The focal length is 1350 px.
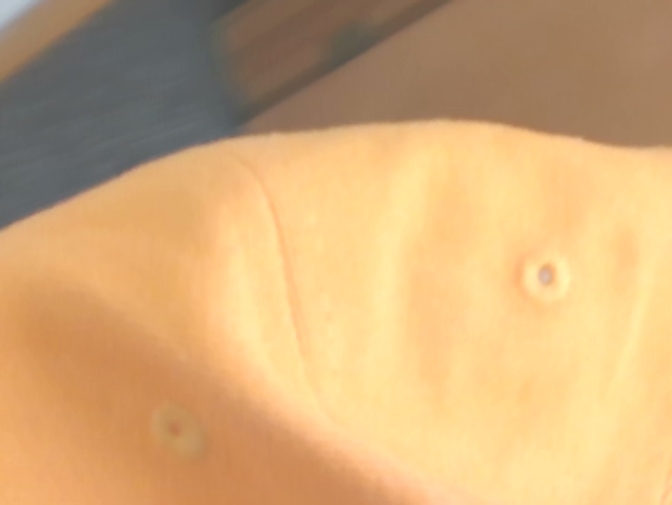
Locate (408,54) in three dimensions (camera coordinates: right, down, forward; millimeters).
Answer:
(95, -259, 1751)

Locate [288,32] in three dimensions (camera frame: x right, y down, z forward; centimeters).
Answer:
(-6.8, -30.9, 187.7)

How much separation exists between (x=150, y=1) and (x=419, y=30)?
0.39 m

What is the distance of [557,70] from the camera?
1637 millimetres

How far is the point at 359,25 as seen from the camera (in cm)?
179.6

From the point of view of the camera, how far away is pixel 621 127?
5.337ft

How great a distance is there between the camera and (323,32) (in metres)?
1.84

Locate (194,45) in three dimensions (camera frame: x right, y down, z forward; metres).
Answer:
(-0.201, -0.293, 1.901)

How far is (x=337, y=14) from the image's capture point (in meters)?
1.82

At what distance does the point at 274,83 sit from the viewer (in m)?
1.91

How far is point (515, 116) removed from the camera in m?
1.68

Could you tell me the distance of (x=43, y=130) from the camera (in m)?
1.64

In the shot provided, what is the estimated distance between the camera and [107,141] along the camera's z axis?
68.07 inches
